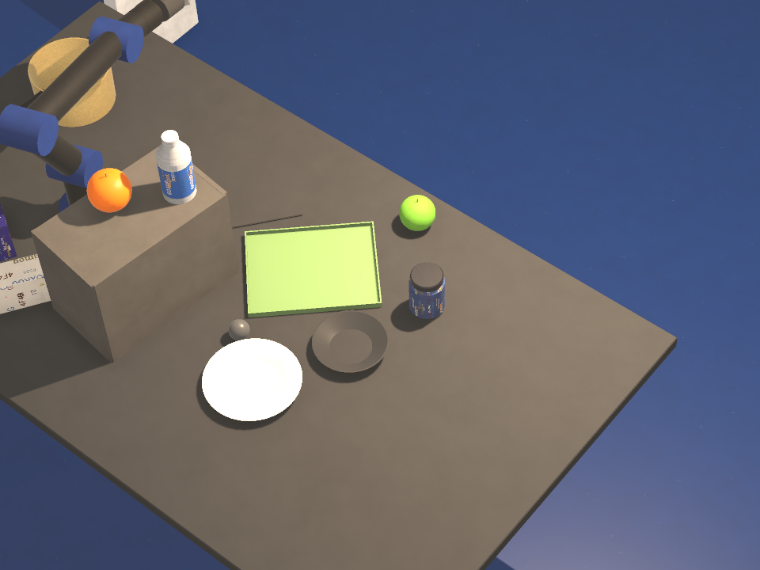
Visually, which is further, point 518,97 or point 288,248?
point 518,97

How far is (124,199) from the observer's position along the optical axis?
3.02 meters

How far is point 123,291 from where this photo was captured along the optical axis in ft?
9.90

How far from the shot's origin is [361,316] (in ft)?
10.36

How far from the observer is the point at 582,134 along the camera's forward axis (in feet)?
15.14

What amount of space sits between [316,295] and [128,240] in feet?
1.30

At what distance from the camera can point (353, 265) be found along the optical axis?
3252mm

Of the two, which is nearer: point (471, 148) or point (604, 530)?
point (604, 530)

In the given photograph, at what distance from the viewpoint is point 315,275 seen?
324.0 cm

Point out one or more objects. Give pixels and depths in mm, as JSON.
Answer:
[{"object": "tray", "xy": [312, 269], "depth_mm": 3249}, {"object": "ball", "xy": [239, 329], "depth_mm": 3123}]

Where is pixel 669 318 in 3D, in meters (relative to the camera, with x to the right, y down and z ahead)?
(0.725, 0.084, 4.221)

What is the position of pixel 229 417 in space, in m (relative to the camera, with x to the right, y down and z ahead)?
(-0.269, 0.238, 3.025)

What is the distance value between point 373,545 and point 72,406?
2.044 feet

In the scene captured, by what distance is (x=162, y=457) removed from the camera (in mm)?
2997

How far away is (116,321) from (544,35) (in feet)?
7.17

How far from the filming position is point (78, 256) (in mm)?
2991

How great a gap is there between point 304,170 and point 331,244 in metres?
0.20

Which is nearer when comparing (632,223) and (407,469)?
(407,469)
